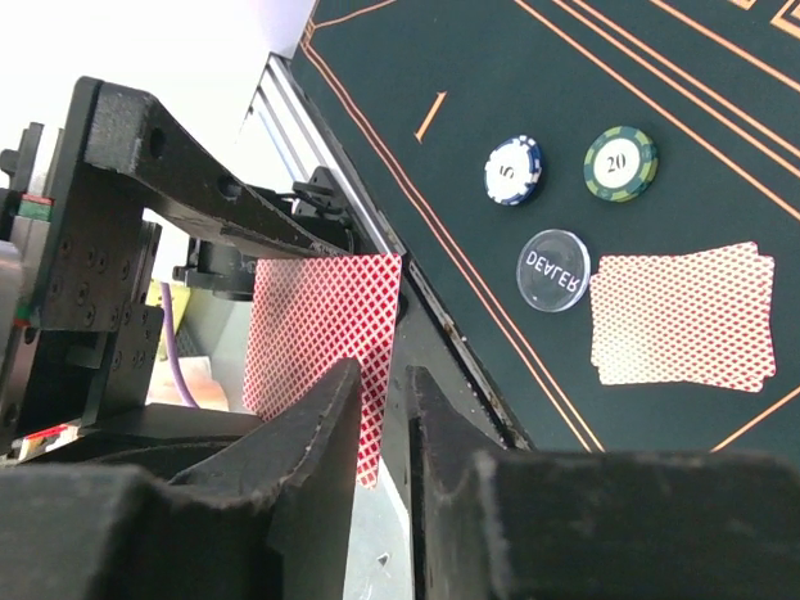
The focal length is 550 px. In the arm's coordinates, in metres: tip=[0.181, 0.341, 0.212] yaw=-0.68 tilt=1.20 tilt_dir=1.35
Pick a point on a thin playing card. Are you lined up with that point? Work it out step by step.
Thin playing card: at (322, 321)
Where the gripper would land if it went straight down: (689, 367)
Error right in the picture ≈ -0.036 m
Error up in the picture ≈ 0.016 m
Picture right, in the arm's axes = (cos(yaw), sin(yaw)) = (cos(-0.68), sin(-0.68)) = (0.778, -0.629)
Picture up, in the arm's axes = (-sin(yaw), cos(yaw)) = (0.629, 0.778)
Move = error right × picture right + error up × picture up = -0.036 × (0.778, -0.629) + 0.016 × (0.629, 0.778) = (-0.018, 0.035) m
New position = tip + move = (0.181, 0.341) + (-0.018, 0.035) = (0.163, 0.376) m
Length of the move = √((-0.018)² + 0.035²) = 0.039 m
Lined up (within 0.02 m)? 0.039 ≥ 0.02, so no
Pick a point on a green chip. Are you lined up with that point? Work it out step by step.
Green chip: at (622, 154)
Where the gripper would land if it went straight down: (689, 367)
Error right in the picture ≈ -0.024 m
Error up in the picture ≈ 0.116 m
Picture right, in the arm's axes = (cos(yaw), sin(yaw)) = (cos(-0.68), sin(-0.68)) = (0.778, -0.629)
Picture up, in the arm's axes = (-sin(yaw), cos(yaw)) = (0.629, 0.778)
Move = error right × picture right + error up × picture up = -0.024 × (0.778, -0.629) + 0.116 × (0.629, 0.778) = (0.054, 0.105) m
New position = tip + move = (0.181, 0.341) + (0.054, 0.105) = (0.235, 0.446) m
Length of the move = √(0.054² + 0.105²) = 0.118 m
Lined up (within 0.02 m)? 0.118 ≥ 0.02, so no
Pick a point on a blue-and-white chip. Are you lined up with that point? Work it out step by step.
Blue-and-white chip: at (511, 167)
Where the gripper would land if it went straight down: (689, 367)
Error right in the picture ≈ -0.095 m
Error up in the picture ≈ 0.127 m
Picture right, in the arm's axes = (cos(yaw), sin(yaw)) = (cos(-0.68), sin(-0.68)) = (0.778, -0.629)
Picture up, in the arm's axes = (-sin(yaw), cos(yaw)) = (0.629, 0.778)
Move = error right × picture right + error up × picture up = -0.095 × (0.778, -0.629) + 0.127 × (0.629, 0.778) = (0.006, 0.159) m
New position = tip + move = (0.181, 0.341) + (0.006, 0.159) = (0.187, 0.500) m
Length of the move = √(0.006² + 0.159²) = 0.159 m
Lined up (within 0.02 m)? 0.159 ≥ 0.02, so no
